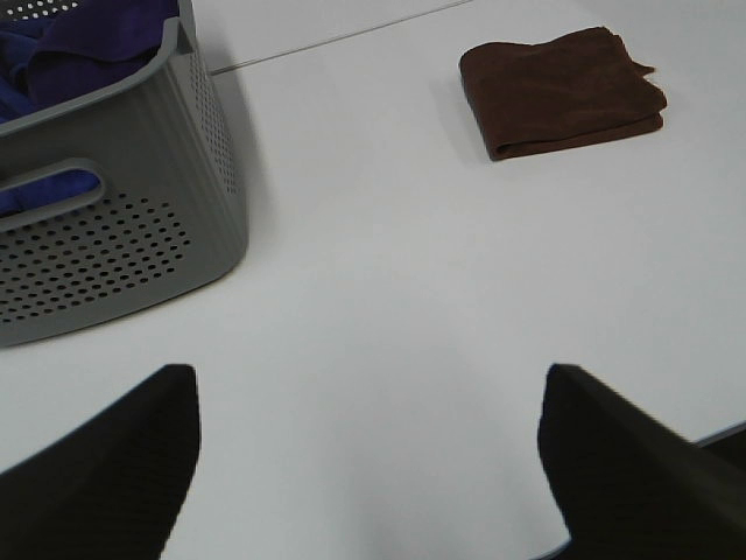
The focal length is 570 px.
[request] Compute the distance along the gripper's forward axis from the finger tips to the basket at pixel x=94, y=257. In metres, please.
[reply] Approximately 0.278 m.
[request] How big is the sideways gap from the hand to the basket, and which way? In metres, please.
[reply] 0.188 m left.
